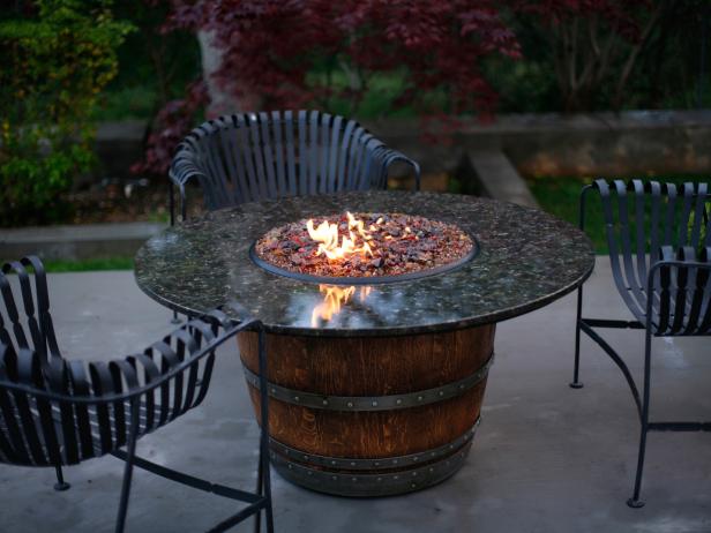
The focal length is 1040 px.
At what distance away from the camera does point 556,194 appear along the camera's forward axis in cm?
754

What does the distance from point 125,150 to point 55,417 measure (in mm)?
5083

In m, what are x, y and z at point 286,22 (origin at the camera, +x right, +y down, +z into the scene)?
(-0.43, -1.52, 6.50)

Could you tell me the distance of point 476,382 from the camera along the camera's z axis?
11.4 ft

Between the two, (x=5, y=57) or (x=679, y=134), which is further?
(x=679, y=134)

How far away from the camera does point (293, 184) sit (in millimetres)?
5188

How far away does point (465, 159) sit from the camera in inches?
302

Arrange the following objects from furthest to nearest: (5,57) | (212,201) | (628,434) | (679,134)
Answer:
1. (679,134)
2. (5,57)
3. (212,201)
4. (628,434)

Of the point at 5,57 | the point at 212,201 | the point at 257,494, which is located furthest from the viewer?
the point at 5,57

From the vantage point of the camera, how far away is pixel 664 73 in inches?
361

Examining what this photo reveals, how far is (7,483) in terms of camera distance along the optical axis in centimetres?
367

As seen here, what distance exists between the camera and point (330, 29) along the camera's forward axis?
639 centimetres

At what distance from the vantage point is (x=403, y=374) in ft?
10.6

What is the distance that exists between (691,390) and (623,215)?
2.65ft

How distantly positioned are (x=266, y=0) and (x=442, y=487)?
3.53 m

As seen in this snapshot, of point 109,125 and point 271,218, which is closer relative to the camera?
point 271,218

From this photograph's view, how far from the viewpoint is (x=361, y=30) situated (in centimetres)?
720

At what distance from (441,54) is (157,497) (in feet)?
13.4

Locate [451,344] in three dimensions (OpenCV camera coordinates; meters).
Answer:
(0.30, 0.25, 3.29)

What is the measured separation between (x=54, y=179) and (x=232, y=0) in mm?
1665

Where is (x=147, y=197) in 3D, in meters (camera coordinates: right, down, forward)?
(-1.53, -0.51, 7.67)

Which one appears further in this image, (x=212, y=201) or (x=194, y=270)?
(x=212, y=201)

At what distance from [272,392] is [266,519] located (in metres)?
0.42
